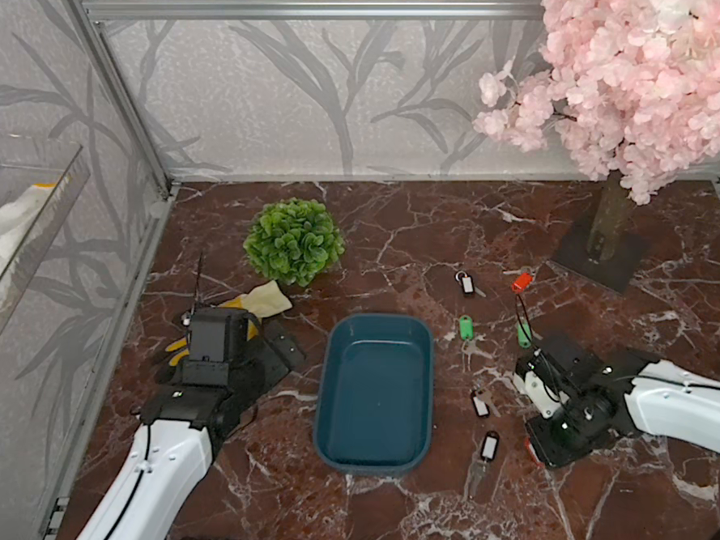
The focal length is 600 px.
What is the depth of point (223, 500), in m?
0.834
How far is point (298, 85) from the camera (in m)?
1.100
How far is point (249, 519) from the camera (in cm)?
81.9
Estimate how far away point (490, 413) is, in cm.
91.9
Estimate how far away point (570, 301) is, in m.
1.052
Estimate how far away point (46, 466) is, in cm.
90.2
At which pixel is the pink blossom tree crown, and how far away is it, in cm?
(645, 77), 67.0 cm
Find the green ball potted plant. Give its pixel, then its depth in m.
(296, 241), 0.958 m
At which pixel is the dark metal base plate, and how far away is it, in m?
(619, 271), 1.084 m
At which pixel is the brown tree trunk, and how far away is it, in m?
(602, 243), 1.054 m
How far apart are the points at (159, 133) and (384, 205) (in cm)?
46.6
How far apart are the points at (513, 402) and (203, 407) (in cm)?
50.0
